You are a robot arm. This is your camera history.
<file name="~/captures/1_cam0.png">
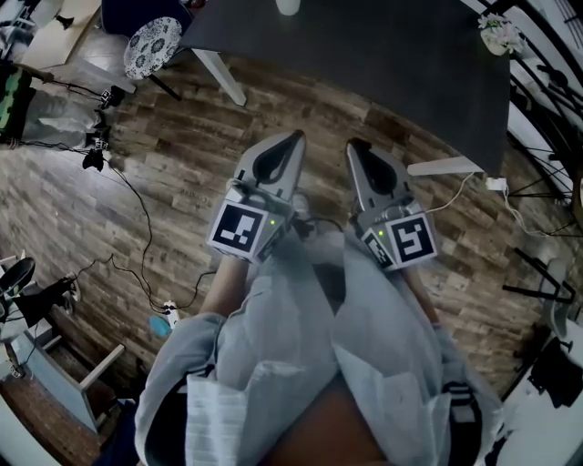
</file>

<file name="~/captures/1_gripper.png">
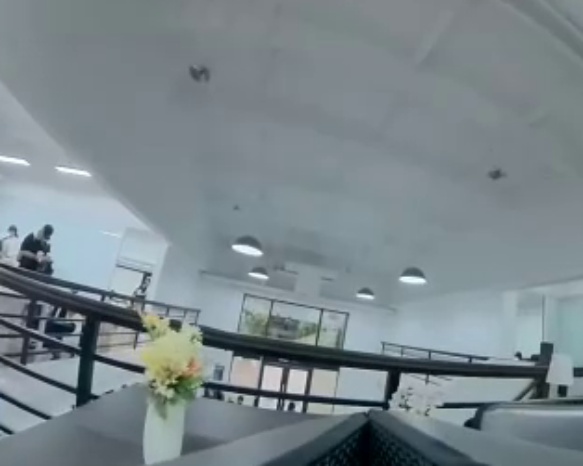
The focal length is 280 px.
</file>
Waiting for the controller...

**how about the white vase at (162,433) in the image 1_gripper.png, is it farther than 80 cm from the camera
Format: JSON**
{"answer": false}

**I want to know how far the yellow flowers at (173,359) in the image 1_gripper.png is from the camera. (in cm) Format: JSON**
{"answer_cm": 44}

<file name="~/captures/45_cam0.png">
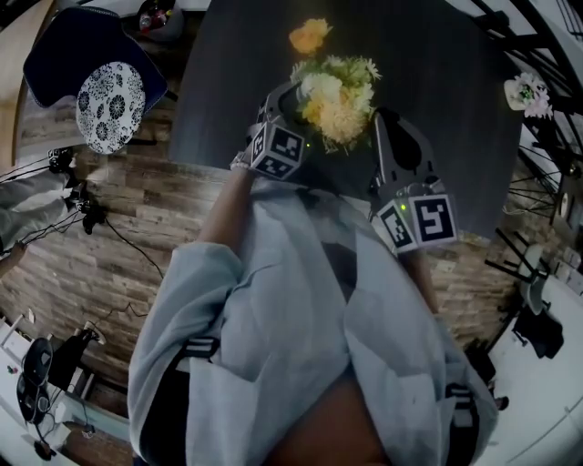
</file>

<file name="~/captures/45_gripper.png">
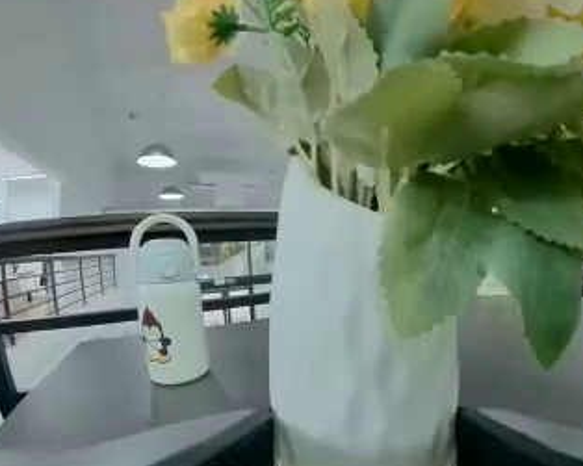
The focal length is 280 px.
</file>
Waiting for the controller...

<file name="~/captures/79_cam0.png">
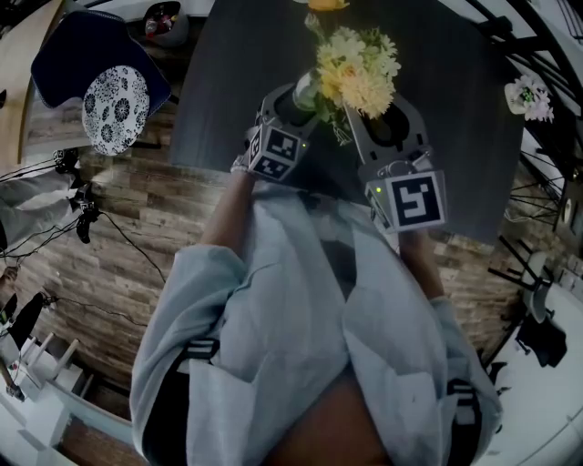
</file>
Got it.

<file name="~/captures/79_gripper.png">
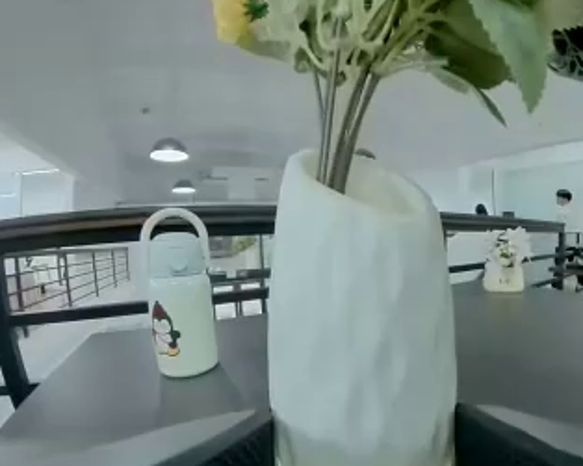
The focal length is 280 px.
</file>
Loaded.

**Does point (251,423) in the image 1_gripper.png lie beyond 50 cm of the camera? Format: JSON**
{"answer": true}

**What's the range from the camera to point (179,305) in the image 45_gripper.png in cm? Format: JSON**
{"answer_cm": 34}

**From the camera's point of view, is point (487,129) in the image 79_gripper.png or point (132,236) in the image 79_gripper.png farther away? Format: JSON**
{"answer": "point (487,129) in the image 79_gripper.png"}

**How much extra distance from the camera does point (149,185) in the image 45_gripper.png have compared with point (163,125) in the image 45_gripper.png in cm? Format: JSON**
{"answer_cm": 147}

